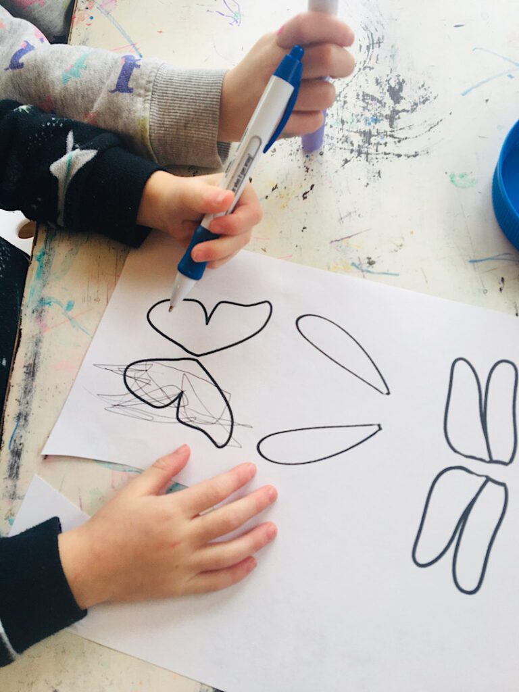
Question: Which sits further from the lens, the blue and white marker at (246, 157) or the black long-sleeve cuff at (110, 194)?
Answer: the black long-sleeve cuff

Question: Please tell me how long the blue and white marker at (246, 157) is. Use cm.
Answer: 13.3 cm or so.

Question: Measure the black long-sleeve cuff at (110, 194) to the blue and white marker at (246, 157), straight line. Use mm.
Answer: Best guess: 89 mm.

